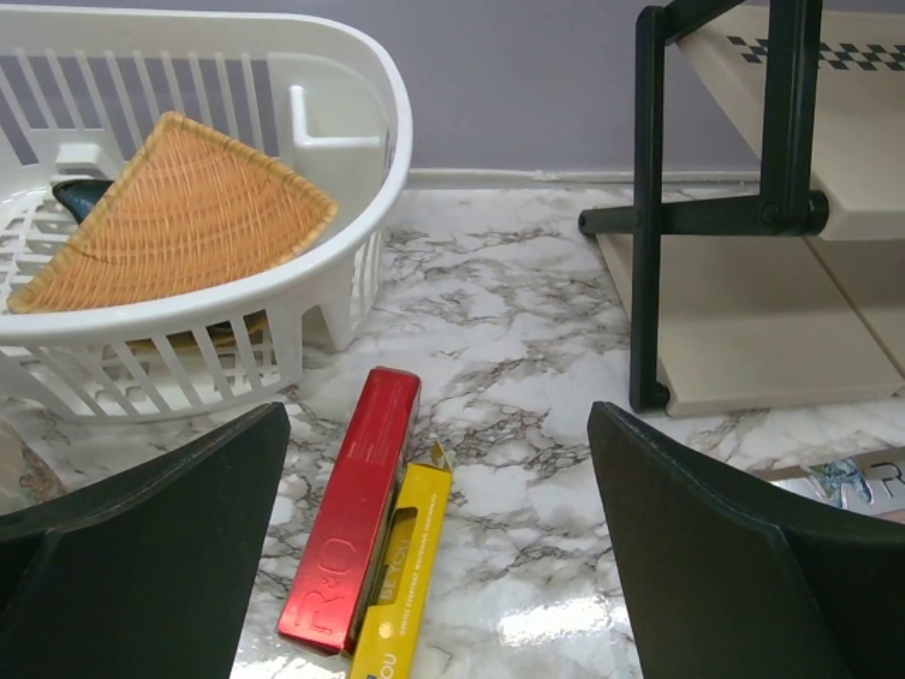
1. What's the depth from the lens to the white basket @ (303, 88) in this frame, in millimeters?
Around 512 millimeters.
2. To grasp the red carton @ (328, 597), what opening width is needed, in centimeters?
Just about 4.2 centimeters.
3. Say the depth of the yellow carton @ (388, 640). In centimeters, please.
Estimated at 32.0 centimeters.
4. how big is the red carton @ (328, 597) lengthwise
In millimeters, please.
My estimate is 186 millimeters.
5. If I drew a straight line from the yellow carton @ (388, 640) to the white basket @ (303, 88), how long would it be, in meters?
The distance is about 0.465 meters.
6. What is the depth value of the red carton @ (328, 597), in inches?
About 12.7 inches.
